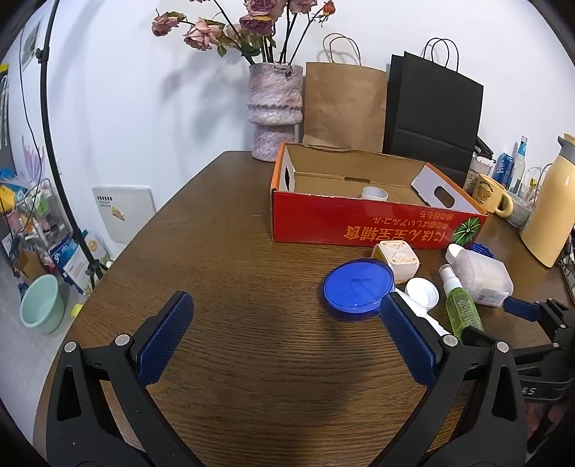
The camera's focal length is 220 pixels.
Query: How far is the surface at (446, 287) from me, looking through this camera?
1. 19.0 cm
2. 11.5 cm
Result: 1.
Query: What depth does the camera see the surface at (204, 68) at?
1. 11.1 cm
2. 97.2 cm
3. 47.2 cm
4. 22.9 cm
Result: 3.
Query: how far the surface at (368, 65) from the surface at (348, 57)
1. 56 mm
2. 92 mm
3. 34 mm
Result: 1.
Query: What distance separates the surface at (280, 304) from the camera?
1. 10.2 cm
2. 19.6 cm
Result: 2.
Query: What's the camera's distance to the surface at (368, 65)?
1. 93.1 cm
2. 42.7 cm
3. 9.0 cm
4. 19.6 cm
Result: 2.
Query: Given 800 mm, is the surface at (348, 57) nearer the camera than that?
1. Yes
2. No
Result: 1.
